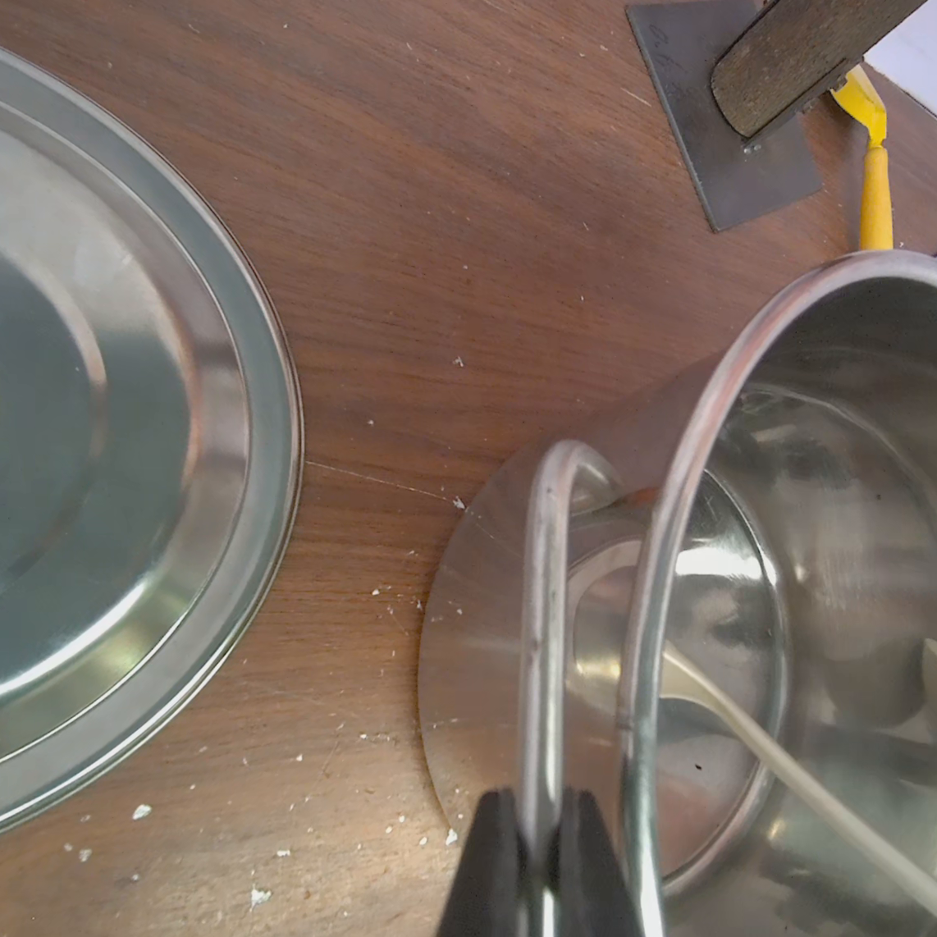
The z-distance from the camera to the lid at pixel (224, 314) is 9.0 in.
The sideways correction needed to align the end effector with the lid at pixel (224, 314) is 5.1 in left.
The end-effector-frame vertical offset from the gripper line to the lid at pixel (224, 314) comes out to 1.6 in up.
